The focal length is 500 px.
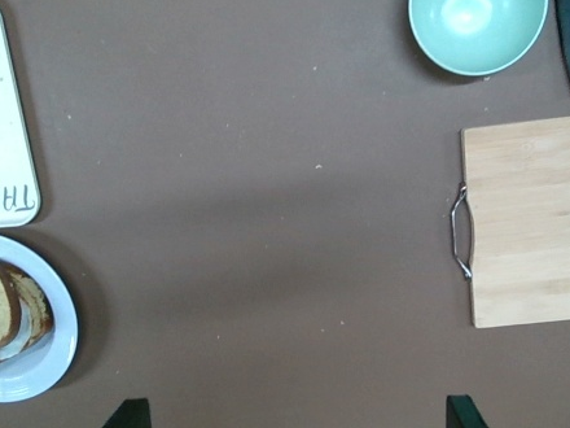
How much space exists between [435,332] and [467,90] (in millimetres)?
287

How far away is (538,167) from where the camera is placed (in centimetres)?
53.2

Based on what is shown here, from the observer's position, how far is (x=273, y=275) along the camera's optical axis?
606mm

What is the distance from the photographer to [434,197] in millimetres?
562

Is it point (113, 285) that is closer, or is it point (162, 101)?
point (162, 101)

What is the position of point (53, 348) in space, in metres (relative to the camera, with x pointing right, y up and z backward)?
(-0.281, -0.164, -0.636)

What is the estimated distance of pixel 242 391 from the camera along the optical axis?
2.116 ft

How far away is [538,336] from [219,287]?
1.288 feet

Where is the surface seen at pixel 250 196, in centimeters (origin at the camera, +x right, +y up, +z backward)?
(-3.9, 2.0, -58.9)

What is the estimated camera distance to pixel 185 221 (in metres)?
0.606

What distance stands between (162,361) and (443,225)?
15.35 inches

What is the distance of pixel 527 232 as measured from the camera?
54.7cm

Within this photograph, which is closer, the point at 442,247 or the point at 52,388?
the point at 442,247

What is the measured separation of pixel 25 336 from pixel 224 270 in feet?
0.817

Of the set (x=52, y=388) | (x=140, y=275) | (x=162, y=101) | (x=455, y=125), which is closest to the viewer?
(x=455, y=125)

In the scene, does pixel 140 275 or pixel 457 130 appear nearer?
pixel 457 130

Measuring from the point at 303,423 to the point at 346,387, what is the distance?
0.077m

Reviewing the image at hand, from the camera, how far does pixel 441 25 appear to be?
1.681 ft

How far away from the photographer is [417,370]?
608 millimetres

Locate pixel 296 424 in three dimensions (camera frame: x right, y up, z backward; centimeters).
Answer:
(1.5, -27.3, -64.5)

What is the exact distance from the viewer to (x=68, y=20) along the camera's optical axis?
1.888ft

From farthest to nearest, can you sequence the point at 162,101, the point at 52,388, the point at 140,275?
the point at 52,388 > the point at 140,275 > the point at 162,101

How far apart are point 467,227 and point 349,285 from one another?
0.507 feet
